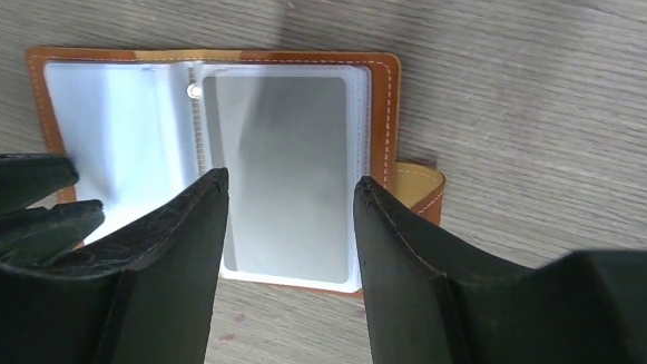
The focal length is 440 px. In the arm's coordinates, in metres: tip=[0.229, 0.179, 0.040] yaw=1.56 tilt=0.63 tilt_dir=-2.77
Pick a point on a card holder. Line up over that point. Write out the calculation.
Card holder: at (299, 124)
Spot straight below the gripper: (301, 167)
Gap right in the image ≈ -0.001 m
Gap up in the image ≈ 0.017 m
Image right, in the arm's axes = (cos(yaw), sin(yaw)) = (cos(1.56), sin(1.56)) = (0.011, 1.000)
Image up, in the arm's axes = (-sin(yaw), cos(yaw)) = (-1.000, 0.011)
Move = gap right × image right + gap up × image up = -0.001 × (0.011, 1.000) + 0.017 × (-1.000, 0.011) = (-0.017, -0.001) m
New position = tip + move = (0.229, 0.179) + (-0.017, -0.001) = (0.212, 0.178) m
Length of the move = √((-0.017)² + (-0.001)²) = 0.017 m
Lined up before moving (within 0.02 m)? 0.017 < 0.02, so yes
